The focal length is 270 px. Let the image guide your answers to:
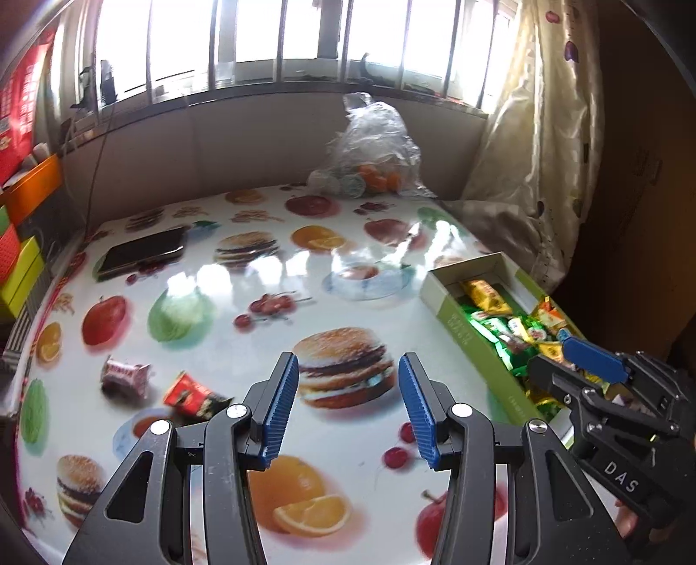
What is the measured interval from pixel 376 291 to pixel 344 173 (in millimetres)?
272

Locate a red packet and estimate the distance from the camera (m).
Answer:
(192, 393), 0.186 m

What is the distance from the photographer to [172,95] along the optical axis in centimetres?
34.3

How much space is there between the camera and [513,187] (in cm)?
60.9

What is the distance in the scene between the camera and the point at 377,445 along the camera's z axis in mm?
185

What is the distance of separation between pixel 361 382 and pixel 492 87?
84.2cm

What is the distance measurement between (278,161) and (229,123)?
0.455 feet

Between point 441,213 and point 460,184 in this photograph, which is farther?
point 460,184

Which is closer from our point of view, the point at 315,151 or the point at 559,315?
the point at 559,315

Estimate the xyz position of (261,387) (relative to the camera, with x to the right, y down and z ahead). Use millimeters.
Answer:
(-31, 35, 90)

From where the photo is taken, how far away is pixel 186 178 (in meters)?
0.453

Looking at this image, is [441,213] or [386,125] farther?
[441,213]

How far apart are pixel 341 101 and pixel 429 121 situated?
23.7 cm

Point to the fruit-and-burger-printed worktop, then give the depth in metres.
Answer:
(226, 278), 0.304 metres

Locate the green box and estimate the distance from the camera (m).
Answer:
[472,343], 0.239 m

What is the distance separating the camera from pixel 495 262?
1.116 ft

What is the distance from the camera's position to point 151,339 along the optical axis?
0.228m

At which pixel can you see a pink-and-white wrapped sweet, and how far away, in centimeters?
(125, 375), 17.7 centimeters

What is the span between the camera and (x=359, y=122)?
39.3cm

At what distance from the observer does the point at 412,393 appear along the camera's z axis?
9.2 centimetres

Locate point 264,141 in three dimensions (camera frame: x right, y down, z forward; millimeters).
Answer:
(-169, -313, 473)
